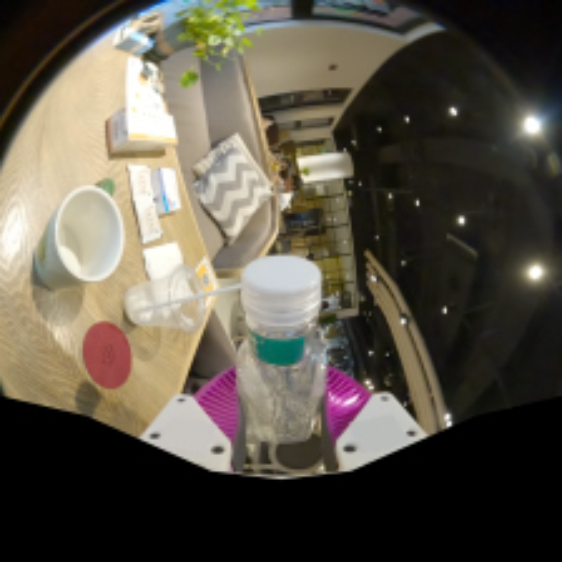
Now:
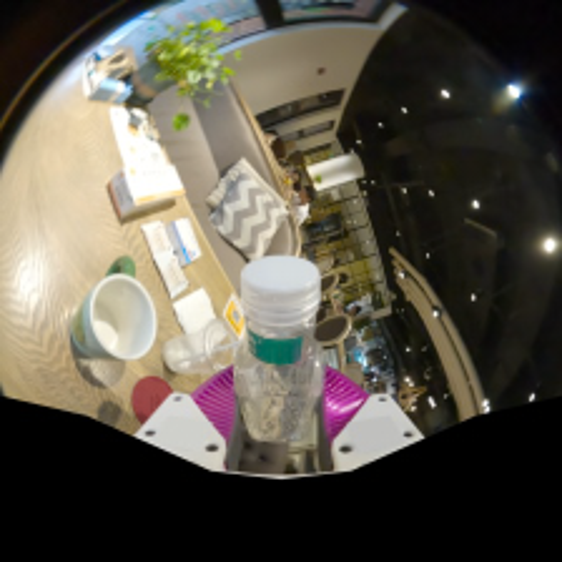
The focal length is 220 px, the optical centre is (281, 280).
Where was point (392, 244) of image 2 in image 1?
[368, 247]
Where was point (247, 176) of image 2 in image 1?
[237, 151]
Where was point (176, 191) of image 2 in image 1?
[169, 139]
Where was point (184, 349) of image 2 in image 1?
[147, 299]
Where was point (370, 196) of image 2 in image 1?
[354, 197]
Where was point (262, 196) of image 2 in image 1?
[248, 173]
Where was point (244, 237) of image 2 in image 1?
[224, 209]
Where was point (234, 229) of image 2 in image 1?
[215, 200]
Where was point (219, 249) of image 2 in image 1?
[198, 213]
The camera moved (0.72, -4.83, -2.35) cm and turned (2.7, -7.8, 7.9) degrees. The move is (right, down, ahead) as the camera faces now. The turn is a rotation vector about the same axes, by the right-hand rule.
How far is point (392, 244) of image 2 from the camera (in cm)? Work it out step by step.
Same point in image 1: (368, 247)
Lens distortion: too large to triangulate
Depth by eye ≈ 558.2 cm
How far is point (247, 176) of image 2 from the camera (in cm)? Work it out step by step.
Same point in image 1: (237, 151)
Lens distortion: too large to triangulate
Depth by eye ≈ 113.1 cm
